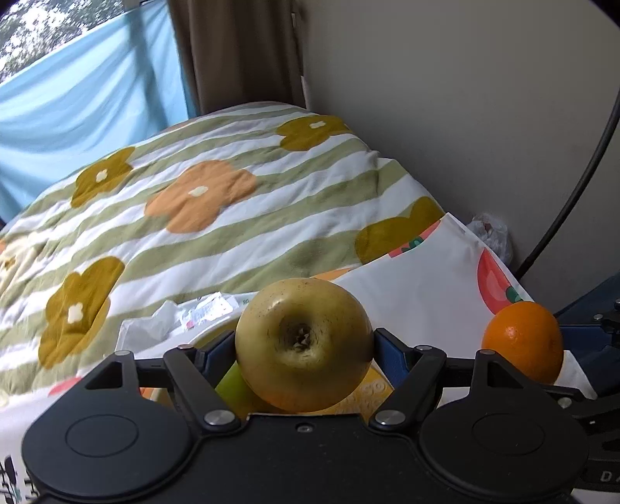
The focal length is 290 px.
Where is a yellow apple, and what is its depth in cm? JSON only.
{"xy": [304, 335], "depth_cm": 12.1}
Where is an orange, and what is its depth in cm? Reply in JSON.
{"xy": [524, 331], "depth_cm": 11.2}
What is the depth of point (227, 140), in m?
0.813
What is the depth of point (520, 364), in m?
0.107
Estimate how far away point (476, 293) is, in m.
0.238
